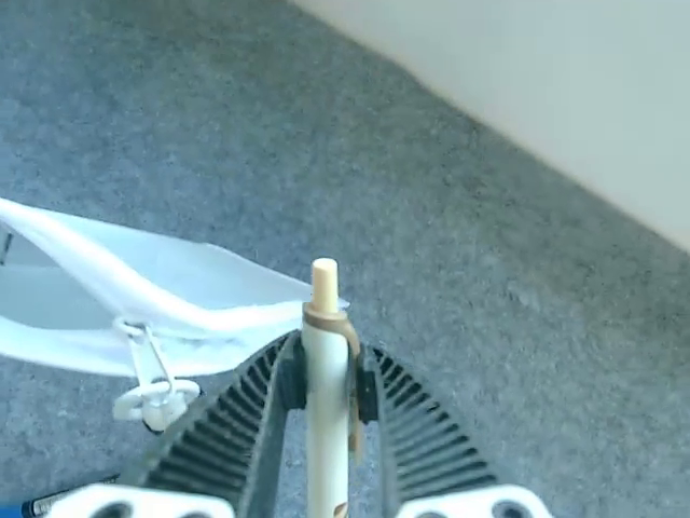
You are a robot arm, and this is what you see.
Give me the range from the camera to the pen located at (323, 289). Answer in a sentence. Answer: In this image, the depth of the pen located at (323, 289) is roughly 126 mm.
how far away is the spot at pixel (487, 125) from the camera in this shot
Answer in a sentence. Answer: The spot at pixel (487, 125) lies at roughly 452 mm from the camera.
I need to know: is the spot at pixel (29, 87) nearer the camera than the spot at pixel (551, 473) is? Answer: no
